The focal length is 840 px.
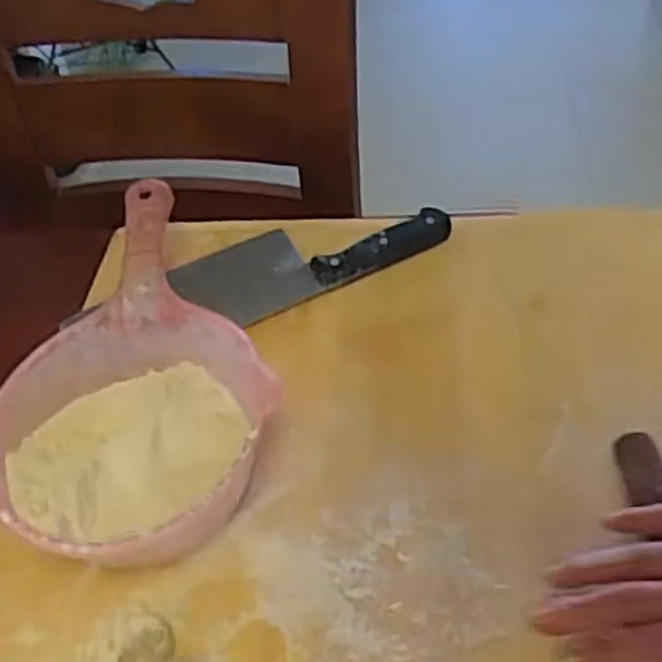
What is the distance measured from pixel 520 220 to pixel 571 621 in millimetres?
301

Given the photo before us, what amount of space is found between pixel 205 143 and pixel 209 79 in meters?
0.077

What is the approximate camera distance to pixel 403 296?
0.617 metres

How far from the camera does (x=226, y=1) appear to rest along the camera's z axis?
0.770m

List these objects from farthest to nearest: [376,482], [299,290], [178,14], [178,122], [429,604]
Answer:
[178,122] > [178,14] > [299,290] > [376,482] > [429,604]

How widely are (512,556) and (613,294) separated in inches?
8.48

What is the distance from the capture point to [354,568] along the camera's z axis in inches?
19.50

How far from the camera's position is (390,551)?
0.499 m

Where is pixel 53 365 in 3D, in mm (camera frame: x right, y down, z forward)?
(-165, 19, 520)

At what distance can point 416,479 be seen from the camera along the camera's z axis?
0.525 m

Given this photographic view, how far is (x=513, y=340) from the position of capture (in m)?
0.589

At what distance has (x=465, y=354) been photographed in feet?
1.925

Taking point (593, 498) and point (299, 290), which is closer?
point (593, 498)

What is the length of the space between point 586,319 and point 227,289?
26.3 cm

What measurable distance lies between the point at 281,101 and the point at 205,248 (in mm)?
239

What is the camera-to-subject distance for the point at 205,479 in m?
0.524

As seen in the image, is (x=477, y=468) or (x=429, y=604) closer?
(x=429, y=604)

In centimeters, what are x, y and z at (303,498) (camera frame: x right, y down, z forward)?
(-1.6, 9.8, 52.5)

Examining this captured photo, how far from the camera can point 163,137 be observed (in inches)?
35.02

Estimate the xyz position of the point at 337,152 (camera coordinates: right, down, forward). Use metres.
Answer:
(0.007, -0.188, 0.868)

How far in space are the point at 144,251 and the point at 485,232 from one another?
253mm

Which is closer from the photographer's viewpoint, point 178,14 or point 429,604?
point 429,604

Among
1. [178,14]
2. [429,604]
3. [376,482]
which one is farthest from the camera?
[178,14]
